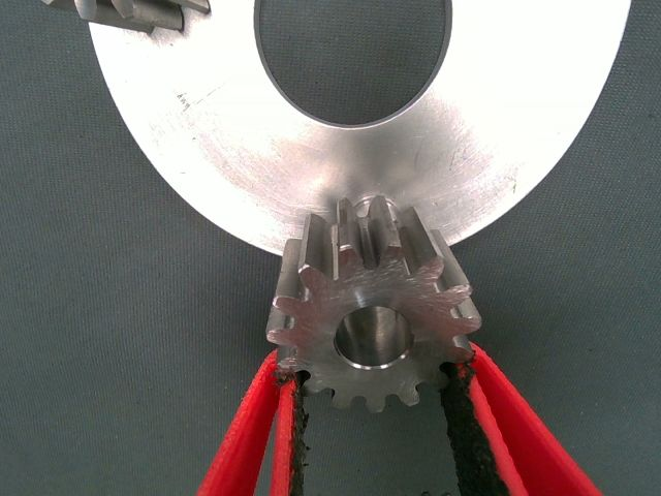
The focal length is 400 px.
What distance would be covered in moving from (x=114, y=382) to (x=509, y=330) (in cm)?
15.5

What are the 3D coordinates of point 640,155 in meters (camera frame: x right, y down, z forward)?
(0.091, -0.026, 0.117)

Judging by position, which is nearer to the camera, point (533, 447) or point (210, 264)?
point (533, 447)

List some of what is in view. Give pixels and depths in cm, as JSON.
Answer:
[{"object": "smaller gear", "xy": [374, 315], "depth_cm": 8.7}]

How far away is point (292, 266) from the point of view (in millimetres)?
80

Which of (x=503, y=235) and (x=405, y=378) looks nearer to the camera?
(x=405, y=378)

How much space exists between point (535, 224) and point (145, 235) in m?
0.128

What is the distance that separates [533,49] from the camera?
0.100 meters

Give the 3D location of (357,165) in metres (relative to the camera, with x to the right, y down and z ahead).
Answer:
(0.006, -0.022, 0.115)

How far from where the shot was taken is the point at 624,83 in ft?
0.356

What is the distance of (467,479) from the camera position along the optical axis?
0.070 meters

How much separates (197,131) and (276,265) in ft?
0.161

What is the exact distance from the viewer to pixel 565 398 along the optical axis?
0.515 feet

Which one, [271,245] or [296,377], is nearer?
[296,377]

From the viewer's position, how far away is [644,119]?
11.3 centimetres

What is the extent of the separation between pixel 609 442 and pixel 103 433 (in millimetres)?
216

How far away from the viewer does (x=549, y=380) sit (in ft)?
0.505

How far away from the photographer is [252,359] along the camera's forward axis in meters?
0.152
